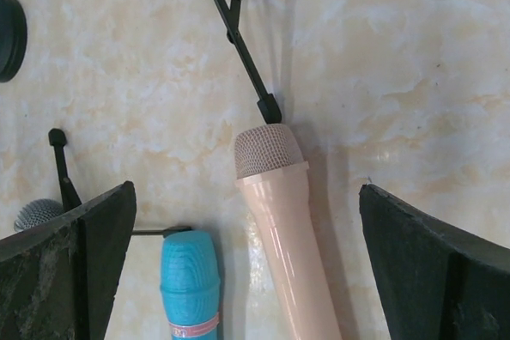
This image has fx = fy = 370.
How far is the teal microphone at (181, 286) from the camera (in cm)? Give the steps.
Physical size: about 4.3 cm
Edge pixels: (160, 286), (219, 286)
Apparent size = 219 - 160 = 59 px
Distance from the camera = focal length * physical size / apparent size = 370 * 4.3 / 59 = 27.0 cm
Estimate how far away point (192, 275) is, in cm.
26.7
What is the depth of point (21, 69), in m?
0.462
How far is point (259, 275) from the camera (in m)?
0.280
